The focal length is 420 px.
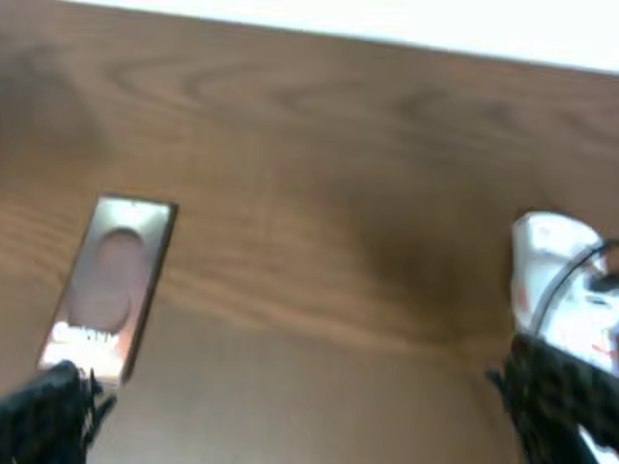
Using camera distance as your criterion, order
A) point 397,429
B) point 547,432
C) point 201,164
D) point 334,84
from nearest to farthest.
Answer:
point 547,432
point 397,429
point 201,164
point 334,84

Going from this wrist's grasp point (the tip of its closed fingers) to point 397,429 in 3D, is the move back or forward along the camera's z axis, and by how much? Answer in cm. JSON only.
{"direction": "forward", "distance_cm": 23.5}

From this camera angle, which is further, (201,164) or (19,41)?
(19,41)

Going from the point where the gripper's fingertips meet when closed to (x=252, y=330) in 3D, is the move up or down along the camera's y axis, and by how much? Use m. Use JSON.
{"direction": "down", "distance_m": 0.049}

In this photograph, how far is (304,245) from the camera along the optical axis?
15.21 inches

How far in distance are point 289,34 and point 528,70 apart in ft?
0.89

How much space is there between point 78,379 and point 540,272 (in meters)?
0.33

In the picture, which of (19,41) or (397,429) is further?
(19,41)

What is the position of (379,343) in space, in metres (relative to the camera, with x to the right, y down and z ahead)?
(0.058, 0.093, 0.355)

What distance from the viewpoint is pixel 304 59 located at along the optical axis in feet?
1.55

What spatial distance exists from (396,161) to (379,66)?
126 mm

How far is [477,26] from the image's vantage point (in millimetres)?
455

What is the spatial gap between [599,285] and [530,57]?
0.29 meters

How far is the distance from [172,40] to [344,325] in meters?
0.38

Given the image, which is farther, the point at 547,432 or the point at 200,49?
the point at 200,49

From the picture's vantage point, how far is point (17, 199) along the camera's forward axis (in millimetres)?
390

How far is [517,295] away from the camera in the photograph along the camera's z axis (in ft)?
1.20

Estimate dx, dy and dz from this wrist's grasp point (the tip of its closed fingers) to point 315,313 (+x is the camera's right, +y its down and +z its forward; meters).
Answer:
(0.012, 0.036, 0.267)

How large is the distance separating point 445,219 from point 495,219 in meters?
0.05

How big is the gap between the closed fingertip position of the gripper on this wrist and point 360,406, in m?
0.27

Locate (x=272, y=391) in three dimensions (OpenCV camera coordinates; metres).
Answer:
(-0.030, 0.128, 0.336)

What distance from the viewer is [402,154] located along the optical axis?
16.92 inches

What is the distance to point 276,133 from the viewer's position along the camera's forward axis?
1.422ft

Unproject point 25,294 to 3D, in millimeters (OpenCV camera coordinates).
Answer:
(-255, 56, 355)

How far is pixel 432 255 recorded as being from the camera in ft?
1.27

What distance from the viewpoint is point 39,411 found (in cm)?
7.3

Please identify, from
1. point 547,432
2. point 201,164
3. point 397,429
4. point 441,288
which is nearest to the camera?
point 547,432
